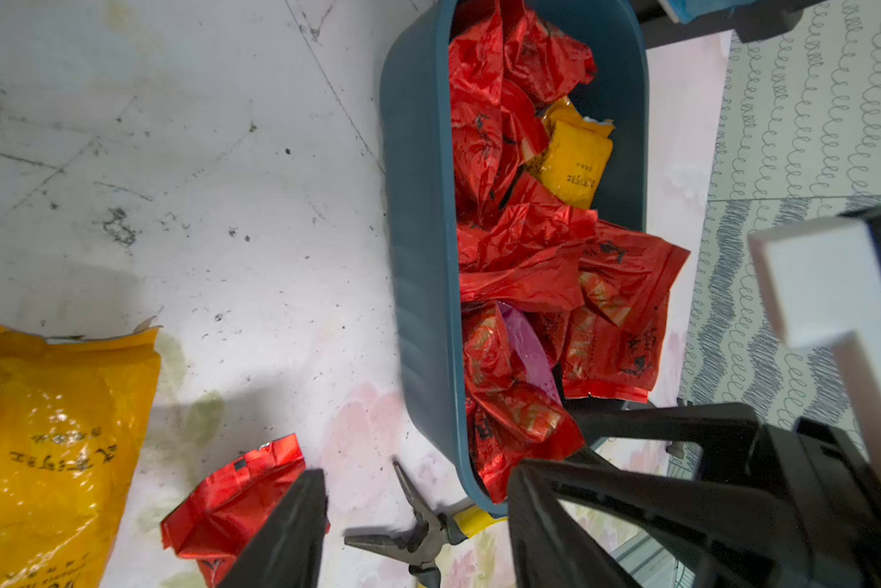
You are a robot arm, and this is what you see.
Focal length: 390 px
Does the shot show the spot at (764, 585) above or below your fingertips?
Below.
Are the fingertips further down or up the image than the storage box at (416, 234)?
Down.
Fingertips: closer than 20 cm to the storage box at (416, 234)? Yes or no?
Yes.
